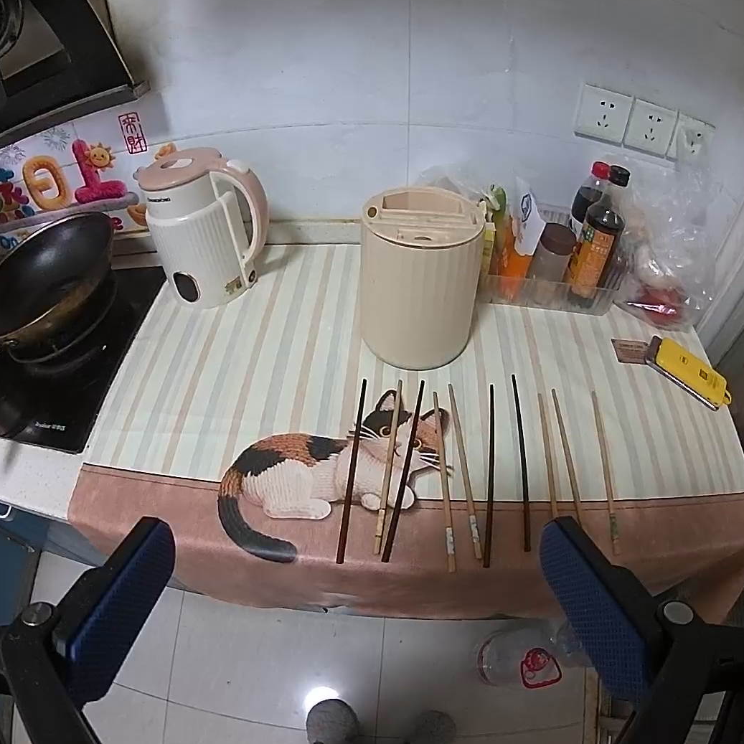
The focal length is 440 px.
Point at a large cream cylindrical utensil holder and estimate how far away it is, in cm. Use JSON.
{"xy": [422, 238], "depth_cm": 42.8}
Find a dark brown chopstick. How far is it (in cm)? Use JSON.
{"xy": [346, 510], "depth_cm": 46.4}
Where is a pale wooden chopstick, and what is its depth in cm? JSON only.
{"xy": [474, 529], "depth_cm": 44.1}
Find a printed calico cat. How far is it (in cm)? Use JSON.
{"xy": [295, 474], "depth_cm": 49.2}
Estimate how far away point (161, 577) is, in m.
0.099
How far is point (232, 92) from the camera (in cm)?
51.3
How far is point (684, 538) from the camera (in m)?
0.407
